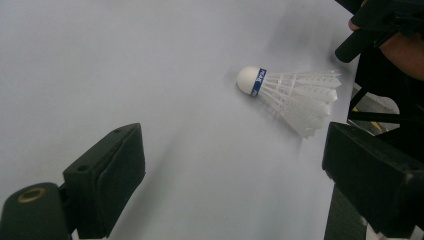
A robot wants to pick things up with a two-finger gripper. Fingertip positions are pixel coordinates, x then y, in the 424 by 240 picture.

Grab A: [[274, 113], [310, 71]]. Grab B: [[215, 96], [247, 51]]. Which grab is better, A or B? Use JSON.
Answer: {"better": "A", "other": "slips"}

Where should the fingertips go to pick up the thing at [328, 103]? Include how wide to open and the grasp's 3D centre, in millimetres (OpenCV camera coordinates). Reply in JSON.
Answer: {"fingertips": [[274, 119], [309, 68]], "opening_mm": 81, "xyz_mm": [72, -26, 191]}

